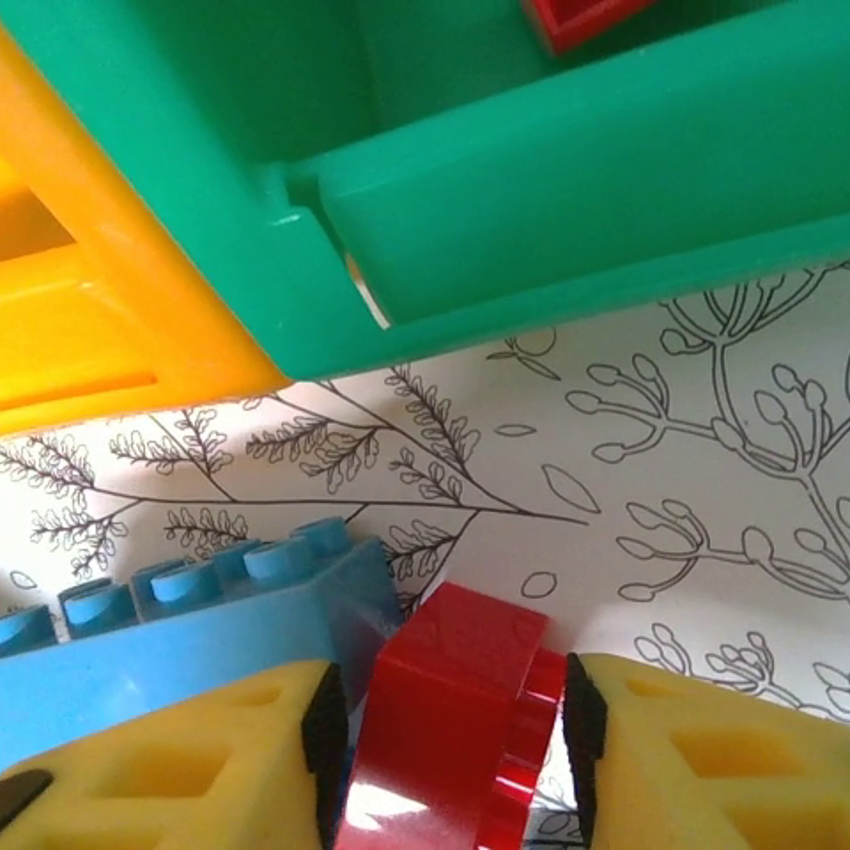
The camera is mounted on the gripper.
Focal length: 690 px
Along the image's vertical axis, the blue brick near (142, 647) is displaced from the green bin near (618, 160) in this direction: down.
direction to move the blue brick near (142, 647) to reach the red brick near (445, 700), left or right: right
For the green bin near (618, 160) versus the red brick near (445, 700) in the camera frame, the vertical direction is up.
